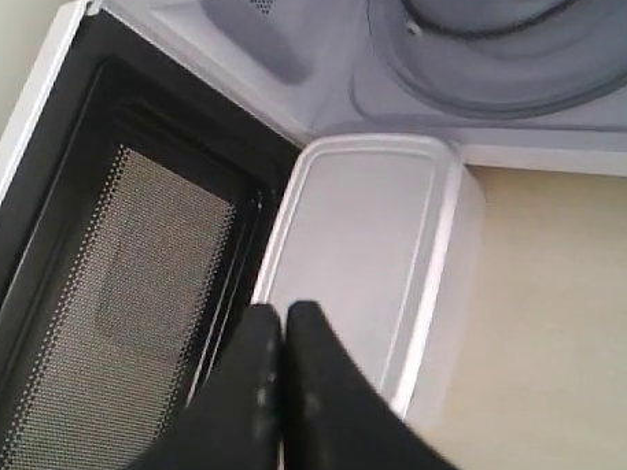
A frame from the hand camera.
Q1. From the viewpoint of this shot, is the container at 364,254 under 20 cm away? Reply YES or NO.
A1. NO

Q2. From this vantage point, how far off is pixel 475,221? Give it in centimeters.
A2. 45.7 cm

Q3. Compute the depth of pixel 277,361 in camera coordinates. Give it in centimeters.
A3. 9.7 cm

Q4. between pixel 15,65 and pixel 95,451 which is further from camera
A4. pixel 15,65

